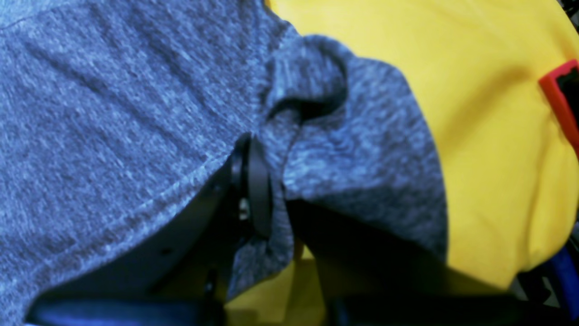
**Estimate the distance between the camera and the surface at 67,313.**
Looks like 3.8 centimeters.

